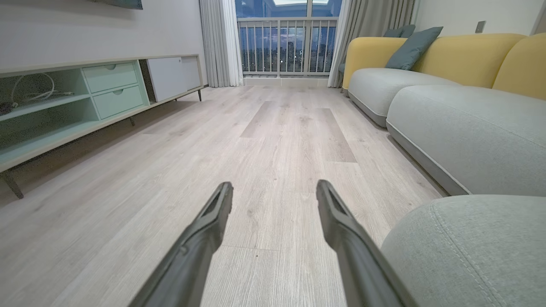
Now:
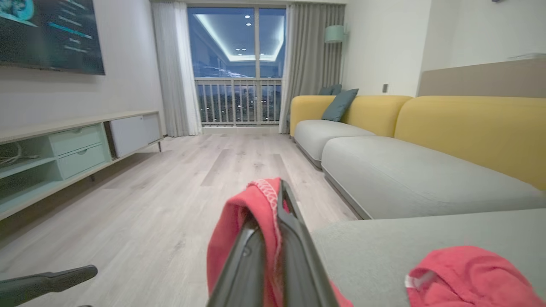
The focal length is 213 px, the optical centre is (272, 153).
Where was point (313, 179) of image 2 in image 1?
[373, 138]
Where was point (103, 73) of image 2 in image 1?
[140, 7]
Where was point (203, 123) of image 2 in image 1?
[244, 73]
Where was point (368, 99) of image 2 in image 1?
[457, 40]
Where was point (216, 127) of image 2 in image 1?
[258, 78]
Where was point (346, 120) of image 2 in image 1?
[420, 68]
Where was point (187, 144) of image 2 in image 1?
[228, 94]
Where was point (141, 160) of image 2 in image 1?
[181, 108]
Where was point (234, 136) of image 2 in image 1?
[277, 88]
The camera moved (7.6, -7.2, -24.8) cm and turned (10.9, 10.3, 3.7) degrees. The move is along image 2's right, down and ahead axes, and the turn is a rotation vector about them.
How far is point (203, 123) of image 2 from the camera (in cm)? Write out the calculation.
Same point in image 1: (244, 73)
Lens distortion: small
With the camera's turn undone = (244, 73) rotated by (-10.9, -10.3, -3.7) degrees = (202, 118)
Shift in y = 118 - 123 = -5 px, too small to triangulate
Estimated depth: about 421.7 cm
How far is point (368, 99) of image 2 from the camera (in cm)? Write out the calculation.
Same point in image 1: (457, 40)
Lens distortion: too large to triangulate
Estimated depth: about 234.6 cm
